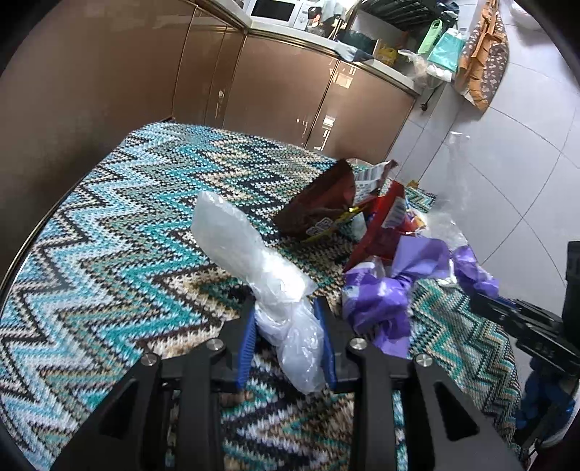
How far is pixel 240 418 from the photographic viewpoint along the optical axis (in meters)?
0.088

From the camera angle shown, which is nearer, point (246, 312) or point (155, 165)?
point (246, 312)

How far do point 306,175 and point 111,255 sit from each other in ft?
0.775

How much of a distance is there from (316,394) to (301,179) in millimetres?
231

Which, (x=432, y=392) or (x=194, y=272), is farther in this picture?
(x=194, y=272)

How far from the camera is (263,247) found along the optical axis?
0.372 feet

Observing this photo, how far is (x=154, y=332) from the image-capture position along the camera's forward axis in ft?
0.338

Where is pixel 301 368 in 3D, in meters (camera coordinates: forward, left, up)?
(0.084, -0.006, -0.053)

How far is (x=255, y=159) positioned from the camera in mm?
268

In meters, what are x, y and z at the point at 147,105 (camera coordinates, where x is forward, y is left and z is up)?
(0.312, 0.278, 0.276)

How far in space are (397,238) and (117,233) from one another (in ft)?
0.687

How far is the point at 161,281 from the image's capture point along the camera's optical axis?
0.412 ft

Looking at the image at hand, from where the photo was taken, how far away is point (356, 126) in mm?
999

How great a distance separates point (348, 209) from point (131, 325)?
6.12 inches

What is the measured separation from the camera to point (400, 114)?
36.26 inches

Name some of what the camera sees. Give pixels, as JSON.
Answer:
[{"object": "clear bag", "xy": [250, 261]}]

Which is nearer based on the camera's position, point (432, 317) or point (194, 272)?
point (194, 272)

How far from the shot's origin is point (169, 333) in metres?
0.106
